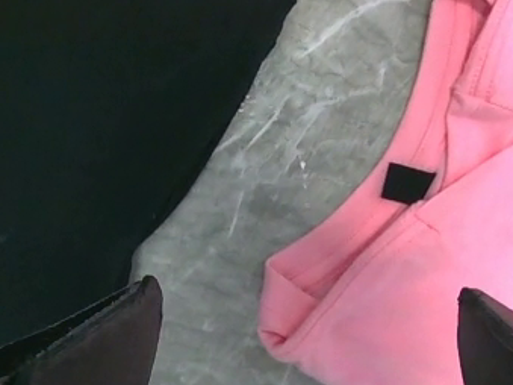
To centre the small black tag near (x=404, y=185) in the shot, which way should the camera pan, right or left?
right
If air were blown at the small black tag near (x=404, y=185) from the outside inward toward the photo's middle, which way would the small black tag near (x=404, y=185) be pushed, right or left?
left
